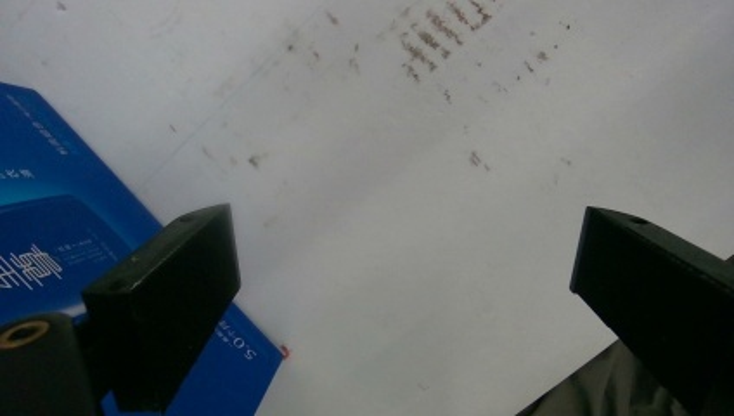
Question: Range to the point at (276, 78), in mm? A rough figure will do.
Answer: 241

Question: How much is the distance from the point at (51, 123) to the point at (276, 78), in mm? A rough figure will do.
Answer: 143

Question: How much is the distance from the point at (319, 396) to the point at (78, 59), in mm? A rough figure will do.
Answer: 281

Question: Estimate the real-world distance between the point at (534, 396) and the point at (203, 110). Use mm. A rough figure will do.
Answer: 304

